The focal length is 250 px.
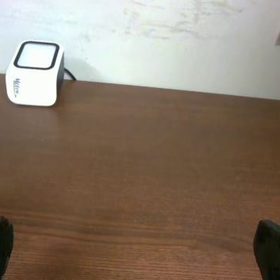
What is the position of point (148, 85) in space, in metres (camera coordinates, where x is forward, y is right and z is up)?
(0.618, 0.019, 0.134)

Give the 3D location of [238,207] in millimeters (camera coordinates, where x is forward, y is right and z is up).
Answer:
(320, 123, -85)

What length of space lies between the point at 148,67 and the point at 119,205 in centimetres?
38.7

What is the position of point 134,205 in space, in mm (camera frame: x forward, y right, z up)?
(302, -6, -79)

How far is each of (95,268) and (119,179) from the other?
0.124 m

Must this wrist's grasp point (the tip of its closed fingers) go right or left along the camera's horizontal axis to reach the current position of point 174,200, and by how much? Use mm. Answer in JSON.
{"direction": "right", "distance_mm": 46}

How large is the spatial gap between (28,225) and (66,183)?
0.233 ft

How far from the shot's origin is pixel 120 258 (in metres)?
0.244

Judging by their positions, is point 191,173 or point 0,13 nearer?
point 191,173

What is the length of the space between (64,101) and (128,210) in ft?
0.972

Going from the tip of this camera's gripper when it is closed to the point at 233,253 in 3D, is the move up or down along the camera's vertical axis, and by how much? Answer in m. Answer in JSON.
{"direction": "down", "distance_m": 0.083}

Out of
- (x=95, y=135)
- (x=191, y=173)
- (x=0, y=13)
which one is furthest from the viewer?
(x=0, y=13)

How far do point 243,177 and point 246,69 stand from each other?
0.339m

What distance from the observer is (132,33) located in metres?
0.552

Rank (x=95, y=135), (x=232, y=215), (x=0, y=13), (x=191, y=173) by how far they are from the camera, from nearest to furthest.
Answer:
(x=232, y=215), (x=191, y=173), (x=95, y=135), (x=0, y=13)

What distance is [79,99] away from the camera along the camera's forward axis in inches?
20.45

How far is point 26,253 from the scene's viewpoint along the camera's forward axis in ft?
0.774

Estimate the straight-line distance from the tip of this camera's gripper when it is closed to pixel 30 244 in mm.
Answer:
194

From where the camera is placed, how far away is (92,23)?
536 mm

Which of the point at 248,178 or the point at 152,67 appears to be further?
the point at 152,67

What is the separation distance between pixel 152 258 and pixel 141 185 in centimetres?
10.1

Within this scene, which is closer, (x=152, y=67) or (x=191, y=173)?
(x=191, y=173)

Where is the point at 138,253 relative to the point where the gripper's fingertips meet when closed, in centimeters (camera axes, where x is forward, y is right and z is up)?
(15.6, 0.2, -7.9)

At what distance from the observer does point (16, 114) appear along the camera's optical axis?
441 mm

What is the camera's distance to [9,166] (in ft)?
1.082

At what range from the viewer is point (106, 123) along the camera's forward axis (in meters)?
0.451

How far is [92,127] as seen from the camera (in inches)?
17.16
